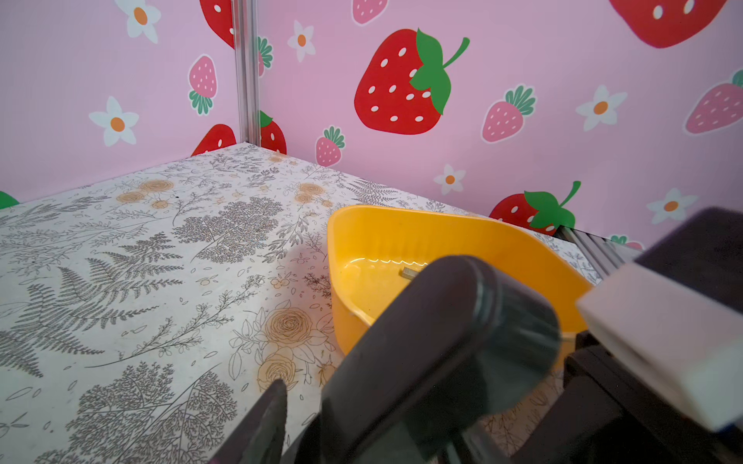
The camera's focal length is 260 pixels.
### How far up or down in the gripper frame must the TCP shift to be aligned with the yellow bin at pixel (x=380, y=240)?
In the gripper's frame, the vertical correction needed to align with the yellow bin at pixel (x=380, y=240) is 4.7 centimetres down.

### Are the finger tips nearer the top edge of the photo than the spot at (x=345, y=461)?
Yes.

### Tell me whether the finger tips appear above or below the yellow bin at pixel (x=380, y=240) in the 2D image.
The finger tips appear below the yellow bin at pixel (x=380, y=240) in the 2D image.

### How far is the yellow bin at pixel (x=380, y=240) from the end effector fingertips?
The fingertips are 21.9 centimetres from the yellow bin at pixel (x=380, y=240).

